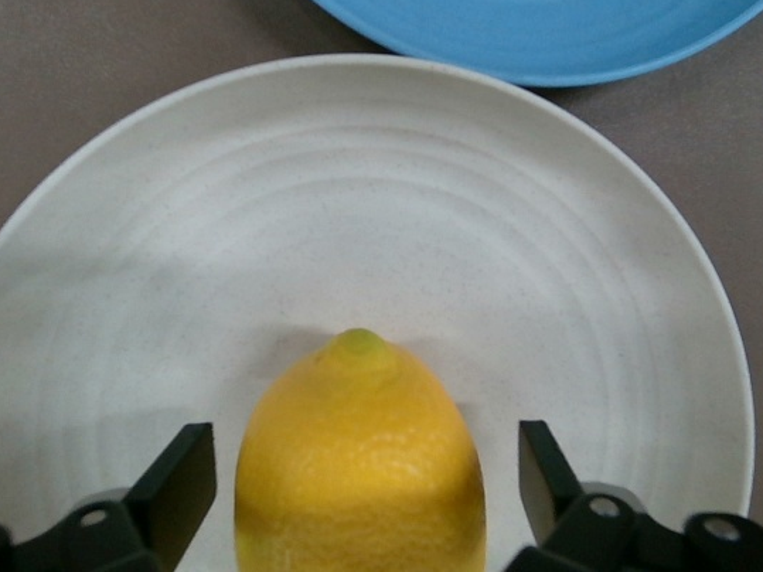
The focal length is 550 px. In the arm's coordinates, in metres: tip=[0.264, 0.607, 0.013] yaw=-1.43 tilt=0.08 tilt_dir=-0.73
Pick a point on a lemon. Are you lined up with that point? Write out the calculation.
Lemon: pixel (360, 465)
Where the gripper would land: (366, 433)
Offset right in the picture ≈ -0.001 m
Offset up in the picture ≈ 0.014 m (measured in the arm's xy plane; from this camera angle, the point appears below the landing spot)
Picture right, in the arm's axes = (cos(yaw), sin(yaw)) = (cos(-1.43), sin(-1.43)) = (0.140, -0.990)
Picture up, in the arm's axes = (-sin(yaw), cos(yaw)) = (0.990, 0.140)
Move = offset right × picture right + offset up × picture up = -0.001 × (0.140, -0.990) + 0.014 × (0.990, 0.140) = (0.014, 0.003) m
Goal = tip + move = (0.264, 0.607) + (0.014, 0.003) = (0.278, 0.610) m
Length of the move = √(0.014² + 0.003²) = 0.014 m
Lined up (within 0.02 m)? 0.014 < 0.02, so yes
